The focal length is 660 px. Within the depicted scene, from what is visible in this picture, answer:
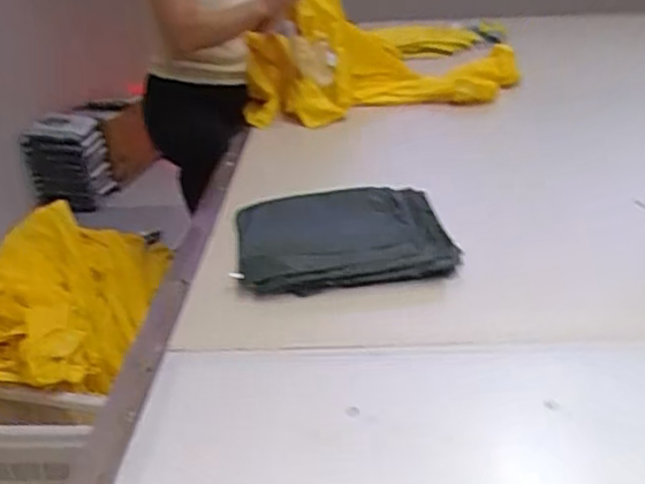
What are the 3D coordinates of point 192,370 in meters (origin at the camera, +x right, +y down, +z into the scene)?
(-0.160, 0.159, 0.827)

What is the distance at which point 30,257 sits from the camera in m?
1.595

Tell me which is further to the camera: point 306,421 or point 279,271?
point 279,271

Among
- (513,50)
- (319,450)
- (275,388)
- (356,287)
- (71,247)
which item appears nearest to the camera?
(319,450)

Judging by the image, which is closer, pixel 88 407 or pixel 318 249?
pixel 318 249

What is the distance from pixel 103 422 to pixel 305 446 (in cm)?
76.5

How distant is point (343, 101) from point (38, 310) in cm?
85.4

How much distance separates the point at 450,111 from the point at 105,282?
3.187ft

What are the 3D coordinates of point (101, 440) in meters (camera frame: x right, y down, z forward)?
(-0.436, 0.393, 1.328)

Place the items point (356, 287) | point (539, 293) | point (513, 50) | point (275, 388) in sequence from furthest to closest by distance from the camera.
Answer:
point (513, 50), point (539, 293), point (356, 287), point (275, 388)

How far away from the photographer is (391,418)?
2.359ft

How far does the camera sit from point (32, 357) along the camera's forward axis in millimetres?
1422

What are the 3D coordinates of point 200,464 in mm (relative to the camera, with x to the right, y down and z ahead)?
(-130, 239, 717)

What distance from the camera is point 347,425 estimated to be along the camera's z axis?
72.3 cm

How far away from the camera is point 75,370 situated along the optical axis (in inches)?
55.98

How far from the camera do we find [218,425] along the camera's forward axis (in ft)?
2.480

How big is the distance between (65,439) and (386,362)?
2.751 feet

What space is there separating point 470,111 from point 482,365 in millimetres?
1096

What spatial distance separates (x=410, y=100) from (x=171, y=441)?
50.33 inches

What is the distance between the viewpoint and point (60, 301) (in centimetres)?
153.2

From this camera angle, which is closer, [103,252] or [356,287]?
[356,287]

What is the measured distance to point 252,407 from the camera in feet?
2.523

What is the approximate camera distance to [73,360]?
56.38 inches
